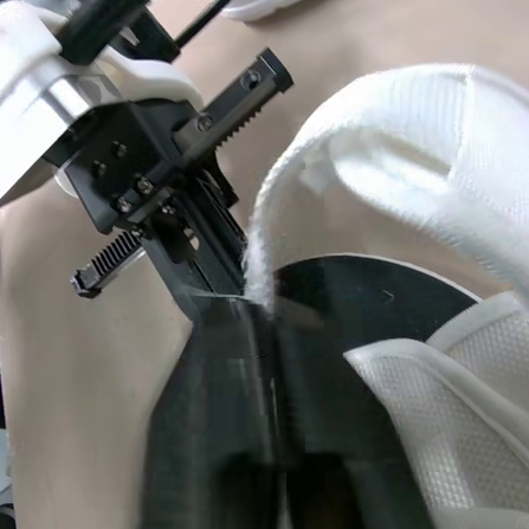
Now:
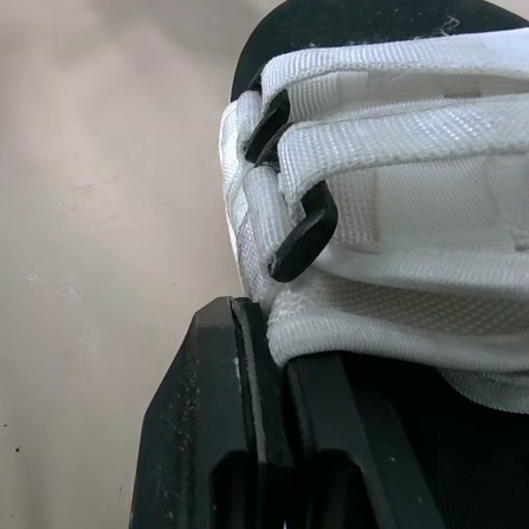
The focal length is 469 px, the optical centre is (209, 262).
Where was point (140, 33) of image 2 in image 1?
[251, 170]
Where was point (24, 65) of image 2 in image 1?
hidden
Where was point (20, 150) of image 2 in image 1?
[157, 310]
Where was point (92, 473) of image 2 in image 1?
out of view
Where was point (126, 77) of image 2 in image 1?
hidden
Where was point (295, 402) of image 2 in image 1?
on the gripper
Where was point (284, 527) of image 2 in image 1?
on the gripper
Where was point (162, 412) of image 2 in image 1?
on the gripper
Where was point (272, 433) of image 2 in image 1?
on the gripper
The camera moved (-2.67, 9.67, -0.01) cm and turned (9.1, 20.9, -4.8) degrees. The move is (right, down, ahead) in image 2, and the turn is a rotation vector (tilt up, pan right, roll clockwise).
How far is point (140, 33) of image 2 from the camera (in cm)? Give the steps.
Match in image 1: (251, 170)
Lens distortion: small
With the camera's turn undone = (251, 170) rotated by (-9.1, -20.9, 4.8) degrees = (82, 241)
Disparity in y = 241 − 33 = 208 px
Pixels from centre = 241 − 262 = -21 px
Depth = (focal length × move down − pixels from centre × move ahead) ÷ disparity = (469 × 9.67 − (-21) × (-0.01)) ÷ 208 = (4535.23 − 0.21) ÷ 208 = 4535.02 ÷ 208 = 21.8 cm
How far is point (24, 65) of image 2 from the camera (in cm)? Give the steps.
Match in image 1: hidden, so can't triangulate
Depth ≈ 22.8 cm
